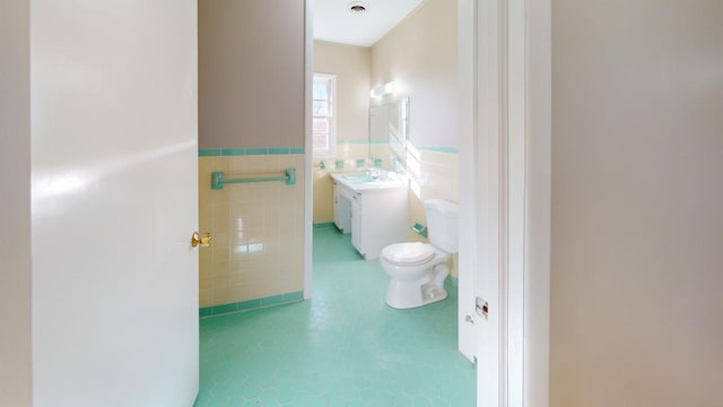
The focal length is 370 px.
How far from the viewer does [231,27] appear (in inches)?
96.0

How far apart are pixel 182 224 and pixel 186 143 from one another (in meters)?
0.31

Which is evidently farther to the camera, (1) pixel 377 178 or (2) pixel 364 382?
(1) pixel 377 178

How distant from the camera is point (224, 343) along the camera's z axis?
222cm

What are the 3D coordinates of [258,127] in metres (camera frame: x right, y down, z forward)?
(-0.72, -0.53, 2.57)

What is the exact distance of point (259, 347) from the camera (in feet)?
7.14

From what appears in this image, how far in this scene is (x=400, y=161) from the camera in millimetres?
4168

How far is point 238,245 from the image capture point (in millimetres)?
2615

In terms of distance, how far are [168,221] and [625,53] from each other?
137cm

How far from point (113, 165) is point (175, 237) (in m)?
0.49

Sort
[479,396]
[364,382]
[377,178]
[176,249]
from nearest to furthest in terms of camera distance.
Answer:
[479,396] < [176,249] < [364,382] < [377,178]

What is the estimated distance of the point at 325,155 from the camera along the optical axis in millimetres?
5098

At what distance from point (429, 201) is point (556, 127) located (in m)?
2.28

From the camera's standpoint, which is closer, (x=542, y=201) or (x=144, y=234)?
(x=542, y=201)

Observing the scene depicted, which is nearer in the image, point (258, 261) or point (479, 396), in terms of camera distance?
point (479, 396)

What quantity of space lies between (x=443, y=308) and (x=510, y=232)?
81.8 inches

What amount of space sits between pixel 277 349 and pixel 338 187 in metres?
2.92

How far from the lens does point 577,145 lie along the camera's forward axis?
834 mm

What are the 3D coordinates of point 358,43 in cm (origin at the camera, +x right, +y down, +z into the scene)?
(-4, -210, 488)

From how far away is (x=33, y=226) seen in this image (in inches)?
22.9

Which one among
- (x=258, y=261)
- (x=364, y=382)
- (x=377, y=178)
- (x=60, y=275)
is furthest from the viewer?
(x=377, y=178)

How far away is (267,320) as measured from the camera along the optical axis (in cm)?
252

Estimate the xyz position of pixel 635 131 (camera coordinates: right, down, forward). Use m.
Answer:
(0.67, -0.17, 0.90)
